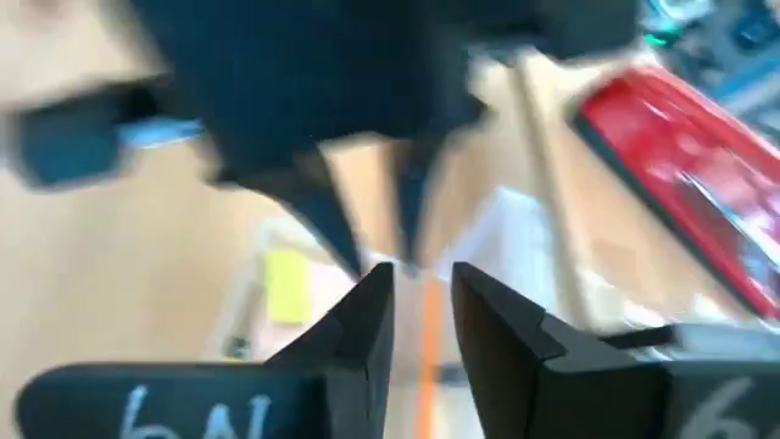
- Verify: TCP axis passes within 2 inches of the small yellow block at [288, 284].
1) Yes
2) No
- 2
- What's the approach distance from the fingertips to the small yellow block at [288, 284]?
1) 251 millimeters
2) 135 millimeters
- 2
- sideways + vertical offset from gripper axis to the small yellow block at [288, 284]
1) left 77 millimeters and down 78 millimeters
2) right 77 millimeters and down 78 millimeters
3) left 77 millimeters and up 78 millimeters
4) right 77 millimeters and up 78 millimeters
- 1
